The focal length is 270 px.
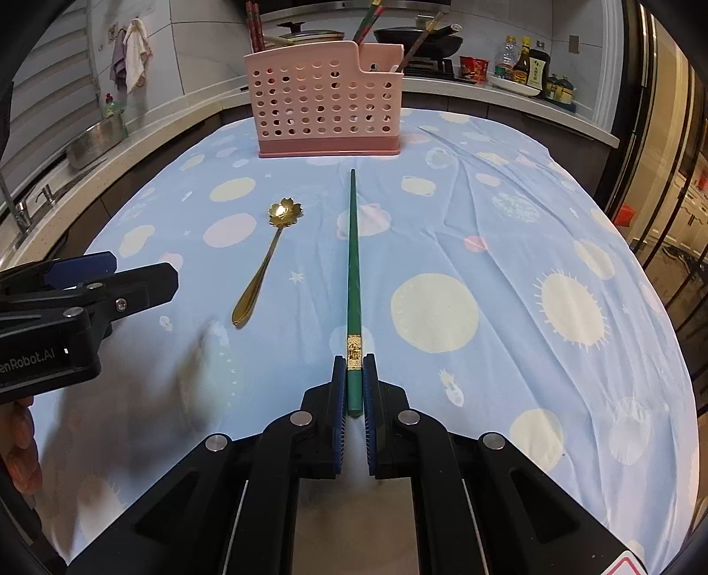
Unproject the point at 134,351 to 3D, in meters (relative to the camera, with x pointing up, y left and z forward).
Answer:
(-0.036, 0.147, 0.136)

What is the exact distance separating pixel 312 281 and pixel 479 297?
4.06 inches

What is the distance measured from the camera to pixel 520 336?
13.7 centimetres

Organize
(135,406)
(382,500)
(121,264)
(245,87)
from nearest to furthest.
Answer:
(382,500), (135,406), (121,264), (245,87)

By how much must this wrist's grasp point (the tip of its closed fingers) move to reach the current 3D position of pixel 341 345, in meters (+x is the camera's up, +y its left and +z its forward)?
(0.012, 0.008, 0.010)

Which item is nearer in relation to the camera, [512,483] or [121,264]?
[512,483]

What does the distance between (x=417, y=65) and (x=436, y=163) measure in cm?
80.1

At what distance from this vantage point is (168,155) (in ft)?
1.574

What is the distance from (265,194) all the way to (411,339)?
0.649 feet

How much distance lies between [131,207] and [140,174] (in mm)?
251

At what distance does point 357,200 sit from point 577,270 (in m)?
0.199

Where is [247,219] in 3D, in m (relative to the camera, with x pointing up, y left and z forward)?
(0.068, 0.094, 0.218)

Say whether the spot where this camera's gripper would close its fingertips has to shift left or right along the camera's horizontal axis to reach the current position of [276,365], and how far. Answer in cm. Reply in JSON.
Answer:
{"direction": "left", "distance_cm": 4.2}

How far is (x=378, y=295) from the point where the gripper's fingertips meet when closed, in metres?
0.050

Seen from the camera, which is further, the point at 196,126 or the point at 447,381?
the point at 196,126

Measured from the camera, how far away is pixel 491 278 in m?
0.166

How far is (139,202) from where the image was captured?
0.277 metres

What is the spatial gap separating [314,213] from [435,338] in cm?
14.0

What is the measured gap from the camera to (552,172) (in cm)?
29.7

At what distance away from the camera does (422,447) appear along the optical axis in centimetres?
6.3

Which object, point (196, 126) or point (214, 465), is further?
point (196, 126)

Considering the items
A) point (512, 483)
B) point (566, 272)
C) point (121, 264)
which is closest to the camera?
point (512, 483)

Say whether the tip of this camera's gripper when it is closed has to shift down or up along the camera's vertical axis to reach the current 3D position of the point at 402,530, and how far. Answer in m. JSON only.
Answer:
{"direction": "down", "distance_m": 0.058}

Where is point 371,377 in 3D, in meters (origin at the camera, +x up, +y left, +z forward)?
(-0.031, -0.006, 0.102)

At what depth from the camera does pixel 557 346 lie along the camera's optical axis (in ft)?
0.428

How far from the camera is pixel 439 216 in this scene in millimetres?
210

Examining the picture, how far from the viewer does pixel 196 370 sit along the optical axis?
13.0 cm
